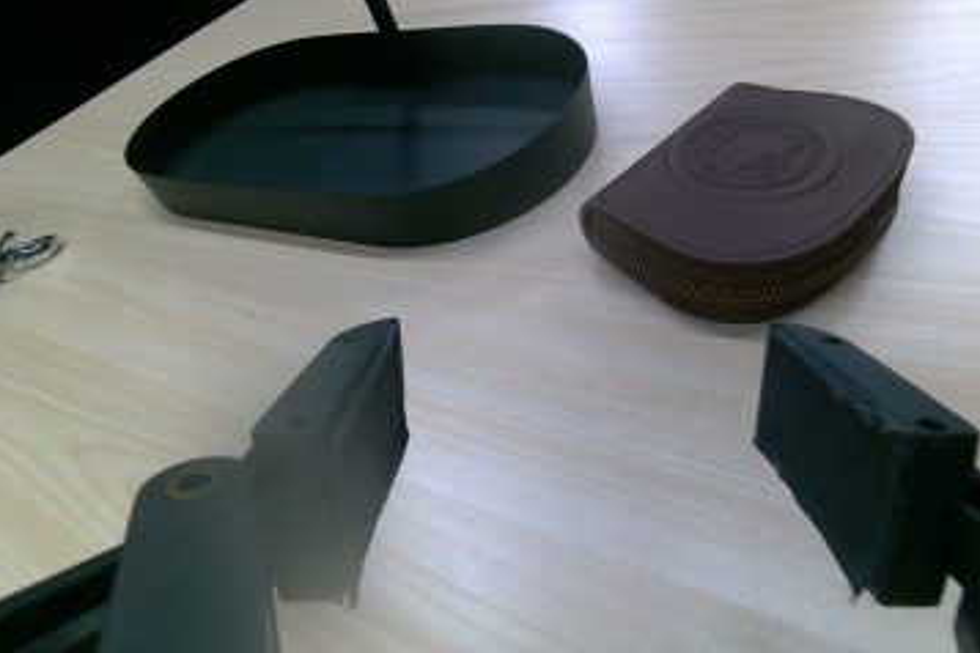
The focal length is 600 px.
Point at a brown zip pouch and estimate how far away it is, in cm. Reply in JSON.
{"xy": [742, 218], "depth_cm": 19.1}
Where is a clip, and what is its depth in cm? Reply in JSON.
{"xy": [17, 256], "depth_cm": 34.9}
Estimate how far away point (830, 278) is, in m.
0.189
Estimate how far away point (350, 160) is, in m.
0.332
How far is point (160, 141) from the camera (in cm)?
38.3
